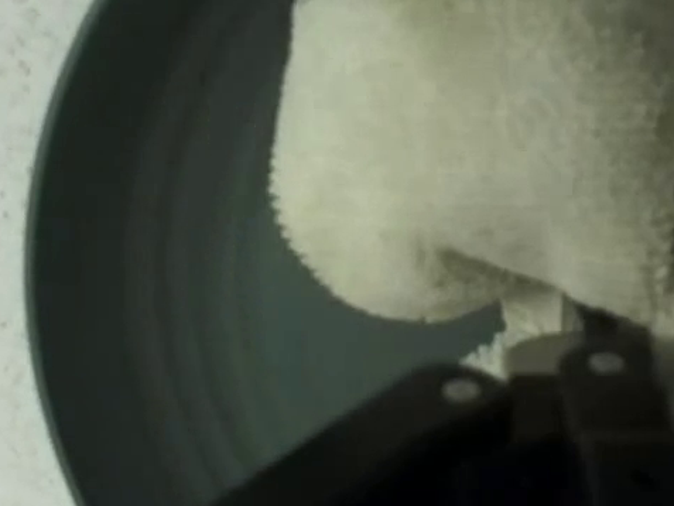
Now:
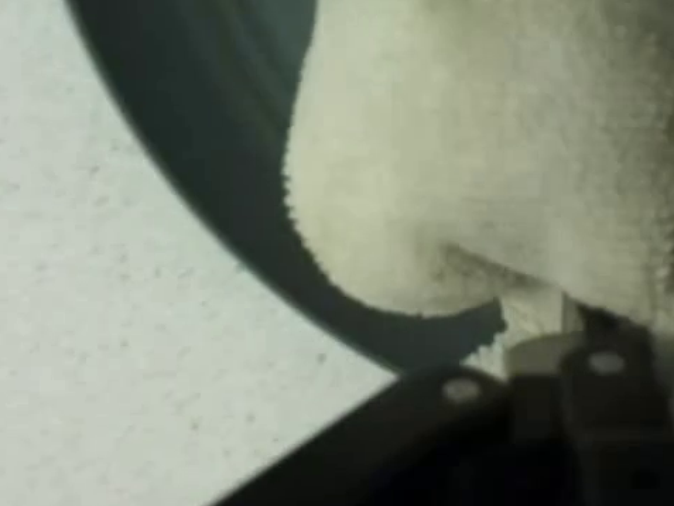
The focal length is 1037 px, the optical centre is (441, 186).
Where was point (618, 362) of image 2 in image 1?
on the gripper
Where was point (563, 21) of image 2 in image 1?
moved
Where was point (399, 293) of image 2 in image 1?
moved
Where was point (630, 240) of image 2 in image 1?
moved
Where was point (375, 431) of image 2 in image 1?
on the gripper
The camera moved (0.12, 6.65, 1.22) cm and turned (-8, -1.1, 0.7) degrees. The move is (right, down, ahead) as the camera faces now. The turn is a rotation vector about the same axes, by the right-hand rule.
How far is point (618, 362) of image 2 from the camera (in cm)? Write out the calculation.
Same point in image 1: it moves with the camera, so can't triangulate
Depth by eye: about 12.8 cm
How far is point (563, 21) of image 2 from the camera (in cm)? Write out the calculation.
Same point in image 1: it moved, so can't triangulate
Depth by eye: about 14.7 cm
